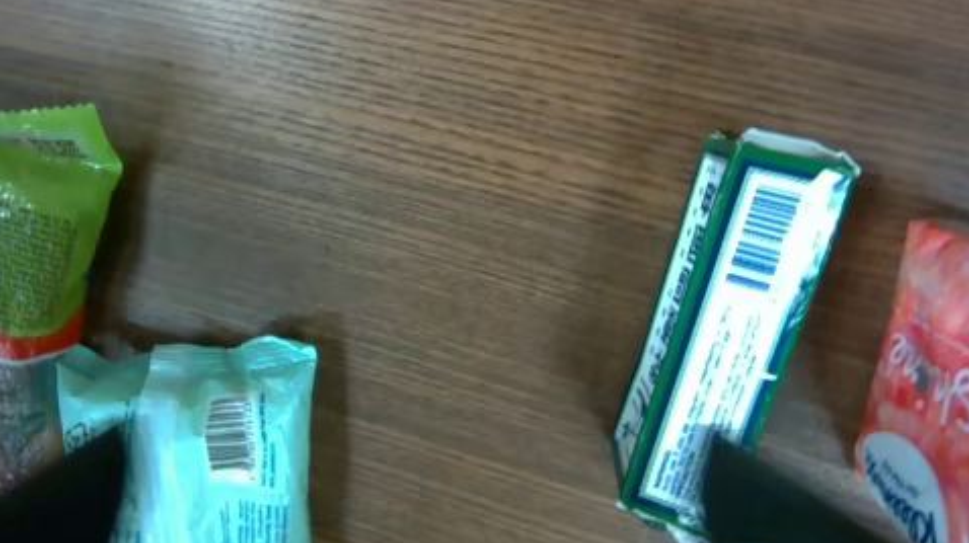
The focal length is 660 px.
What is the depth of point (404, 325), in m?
0.20
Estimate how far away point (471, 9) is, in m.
0.18
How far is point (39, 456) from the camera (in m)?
0.21
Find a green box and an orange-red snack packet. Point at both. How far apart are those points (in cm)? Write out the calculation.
Green box: pixel (773, 181), depth ~ 14.0 cm
Orange-red snack packet: pixel (961, 469), depth ~ 13.2 cm
Gap across the image ~ 6.8 cm
Depth gap = 14.0 - 13.2 = 0.8 cm
Distance = sqrt(gap across the image**2 + depth gap**2) = sqrt(6.8**2 + 0.8**2) = 6.8 cm
